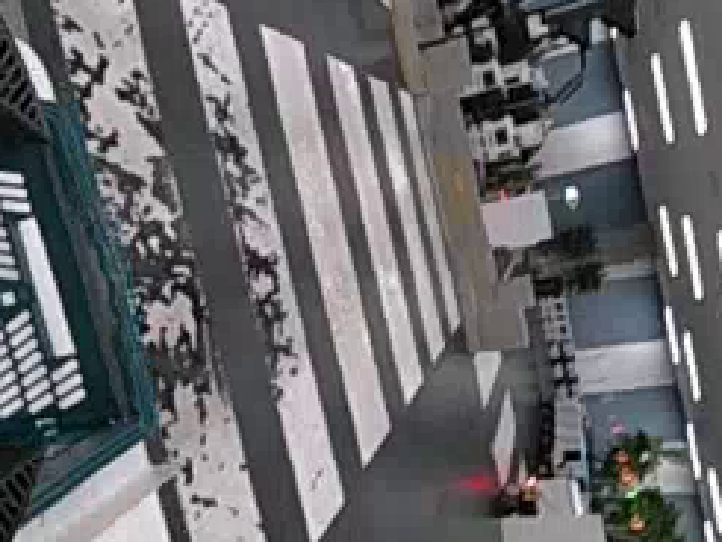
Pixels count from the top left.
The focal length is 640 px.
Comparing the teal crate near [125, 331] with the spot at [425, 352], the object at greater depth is the spot at [425, 352].
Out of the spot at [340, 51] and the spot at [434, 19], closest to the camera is the spot at [340, 51].
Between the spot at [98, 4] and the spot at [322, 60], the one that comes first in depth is the spot at [98, 4].
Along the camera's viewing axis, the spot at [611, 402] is 1399 cm out.
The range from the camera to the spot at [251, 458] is 221 cm.
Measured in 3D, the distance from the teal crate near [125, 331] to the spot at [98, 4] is 183 cm.
